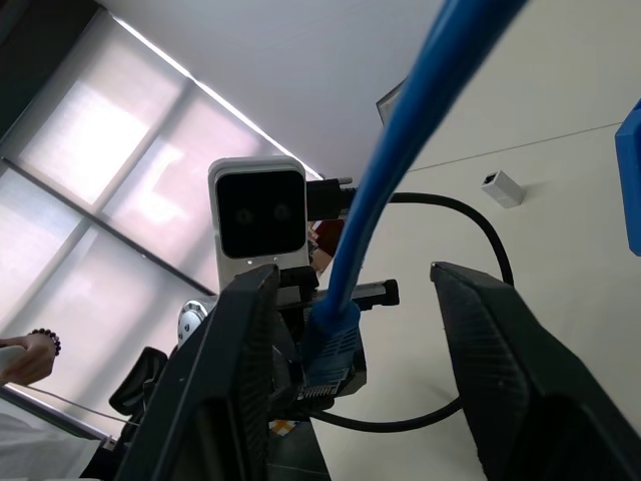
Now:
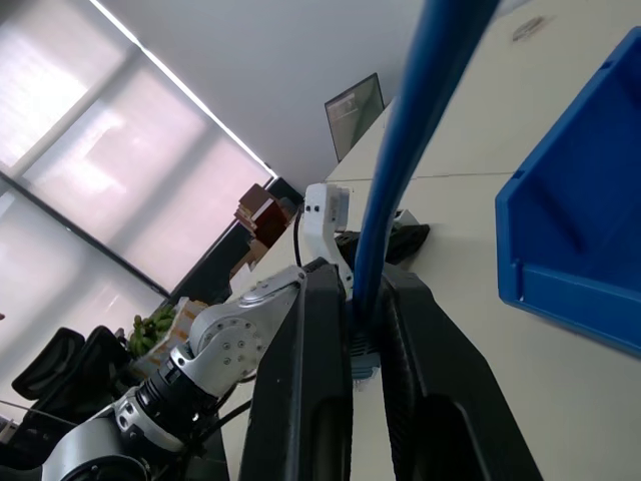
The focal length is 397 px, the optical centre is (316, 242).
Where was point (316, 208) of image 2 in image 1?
moved
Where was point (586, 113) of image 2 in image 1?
out of view
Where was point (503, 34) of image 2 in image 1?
out of view
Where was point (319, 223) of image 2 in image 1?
moved
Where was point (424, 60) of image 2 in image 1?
on the gripper
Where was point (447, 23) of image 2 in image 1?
on the gripper
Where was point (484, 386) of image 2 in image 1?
on the gripper
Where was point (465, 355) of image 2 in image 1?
on the gripper
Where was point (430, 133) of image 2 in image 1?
on the gripper
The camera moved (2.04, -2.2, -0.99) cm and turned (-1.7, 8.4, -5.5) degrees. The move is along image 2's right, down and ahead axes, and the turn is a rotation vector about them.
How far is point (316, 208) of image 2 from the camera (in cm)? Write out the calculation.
Match in image 1: it moved, so can't triangulate
Depth by eye ~ 33.7 cm
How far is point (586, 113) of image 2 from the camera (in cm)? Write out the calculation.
Match in image 1: out of view, so can't triangulate
Depth by eye ~ 22.0 cm
